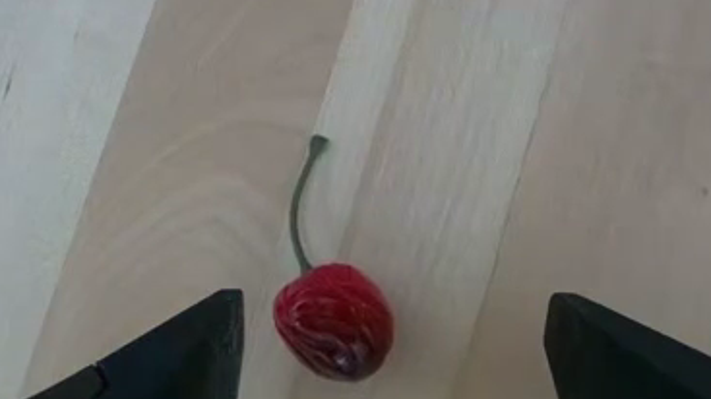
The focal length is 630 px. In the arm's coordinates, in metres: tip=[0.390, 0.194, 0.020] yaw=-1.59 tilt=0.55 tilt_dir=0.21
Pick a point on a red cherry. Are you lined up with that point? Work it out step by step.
Red cherry: pixel (336, 322)
Going straight down, the gripper lands at: (406, 319)
Offset right in the image ≈ -0.012 m
Offset up in the image ≈ 0.000 m
Image right, in the arm's axes = (cos(yaw), sin(yaw)) = (cos(-1.59), sin(-1.59)) = (-0.019, -1.000)
Image up, in the arm's axes = (-sin(yaw), cos(yaw)) = (1.000, -0.019)
Move = offset right × image right + offset up × image up = -0.012 × (-0.019, -1.000) + 0.000 × (1.000, -0.019) = (0.000, 0.012) m
Target = tip + move = (0.390, 0.194) + (0.000, 0.012) = (0.390, 0.206) m
Distance to move = √(0.000² + 0.012²) = 0.012 m
Lined up (within 0.02 m)? 0.012 < 0.02, so yes
